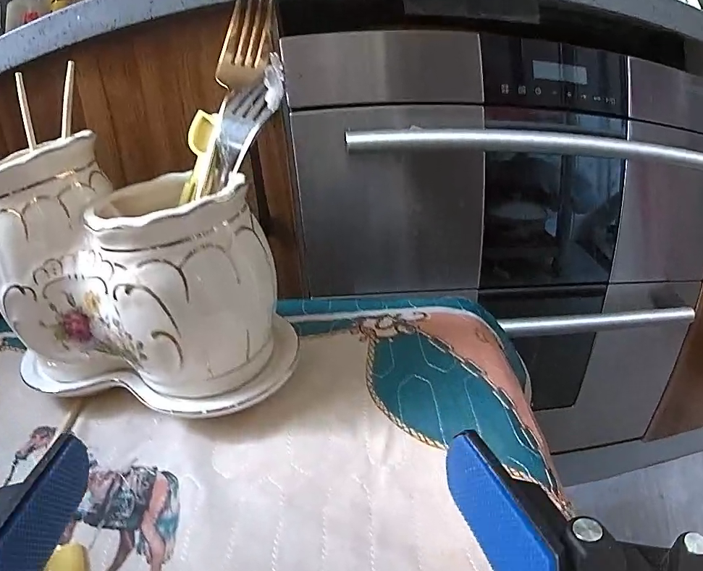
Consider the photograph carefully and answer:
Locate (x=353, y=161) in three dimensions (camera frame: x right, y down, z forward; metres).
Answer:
(0.005, -0.125, 0.440)

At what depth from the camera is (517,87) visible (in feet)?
1.35

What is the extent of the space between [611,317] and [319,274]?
1.215 feet

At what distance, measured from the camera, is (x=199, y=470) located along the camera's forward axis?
187 millimetres

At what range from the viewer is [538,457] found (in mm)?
191

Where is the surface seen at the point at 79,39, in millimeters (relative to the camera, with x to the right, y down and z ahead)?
(-252, -253, 331)

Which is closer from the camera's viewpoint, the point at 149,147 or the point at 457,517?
the point at 457,517

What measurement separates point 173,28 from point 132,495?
0.41 metres

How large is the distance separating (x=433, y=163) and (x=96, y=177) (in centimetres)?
33.0

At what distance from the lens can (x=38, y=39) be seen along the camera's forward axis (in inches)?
12.68

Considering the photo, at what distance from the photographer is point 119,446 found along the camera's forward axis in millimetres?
200

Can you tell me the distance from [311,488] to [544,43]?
460 mm

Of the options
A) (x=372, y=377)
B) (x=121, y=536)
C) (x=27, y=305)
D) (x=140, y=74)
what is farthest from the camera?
(x=140, y=74)

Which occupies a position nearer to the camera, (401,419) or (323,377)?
(401,419)

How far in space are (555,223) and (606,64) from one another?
199mm

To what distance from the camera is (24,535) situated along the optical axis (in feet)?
0.19

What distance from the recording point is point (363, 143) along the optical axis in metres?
0.39

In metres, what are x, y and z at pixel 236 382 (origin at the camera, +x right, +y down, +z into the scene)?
(-0.056, 0.048, 0.211)

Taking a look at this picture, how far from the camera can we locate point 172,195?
0.728ft

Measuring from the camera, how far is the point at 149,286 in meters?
0.17

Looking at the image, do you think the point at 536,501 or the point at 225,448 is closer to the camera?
the point at 536,501

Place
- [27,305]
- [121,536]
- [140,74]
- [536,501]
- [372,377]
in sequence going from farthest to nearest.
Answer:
[140,74], [372,377], [27,305], [121,536], [536,501]

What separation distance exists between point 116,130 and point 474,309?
1.280ft
